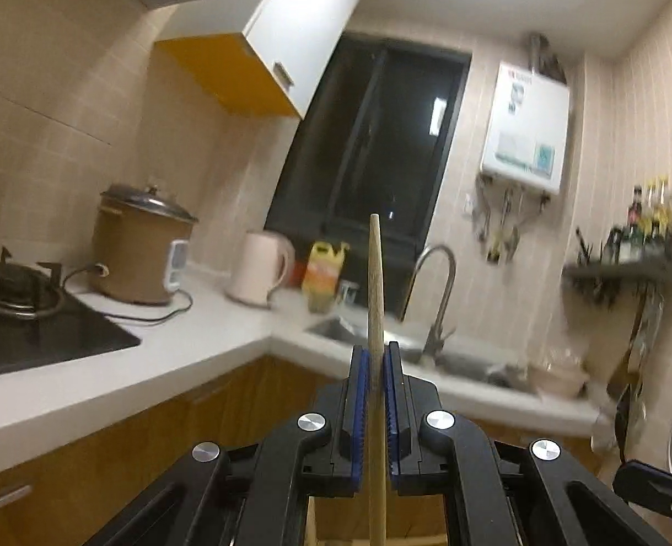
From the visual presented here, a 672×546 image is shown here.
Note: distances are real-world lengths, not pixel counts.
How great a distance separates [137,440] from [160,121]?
3.131 feet

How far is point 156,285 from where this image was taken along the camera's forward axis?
0.706m

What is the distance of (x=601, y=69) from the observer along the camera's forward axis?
1.010 metres

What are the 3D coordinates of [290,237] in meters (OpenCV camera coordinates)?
(-0.208, -0.157, 1.519)

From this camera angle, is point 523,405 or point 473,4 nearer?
point 523,405

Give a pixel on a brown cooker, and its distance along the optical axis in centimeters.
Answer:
(138, 250), 65.8 centimeters

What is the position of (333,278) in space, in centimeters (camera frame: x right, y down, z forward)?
(-0.9, 2.4, 143.5)

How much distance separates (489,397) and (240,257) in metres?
0.849

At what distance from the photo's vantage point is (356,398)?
0.092 m

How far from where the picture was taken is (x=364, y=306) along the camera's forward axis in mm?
1430

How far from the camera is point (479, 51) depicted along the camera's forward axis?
1.300 metres

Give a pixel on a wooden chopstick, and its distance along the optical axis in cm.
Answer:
(376,294), 14.5 cm

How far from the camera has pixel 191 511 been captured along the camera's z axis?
0.053 m

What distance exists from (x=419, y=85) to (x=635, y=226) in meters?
1.172

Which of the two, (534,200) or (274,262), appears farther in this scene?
(534,200)

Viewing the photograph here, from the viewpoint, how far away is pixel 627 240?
651mm

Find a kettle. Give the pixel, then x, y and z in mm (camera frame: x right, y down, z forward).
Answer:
(259, 269), at (-241, -11, 1055)

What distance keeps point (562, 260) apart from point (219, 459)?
135.6 centimetres

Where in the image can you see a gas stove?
[9, 316]

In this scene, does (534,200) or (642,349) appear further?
(534,200)

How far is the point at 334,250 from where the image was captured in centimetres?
145.9
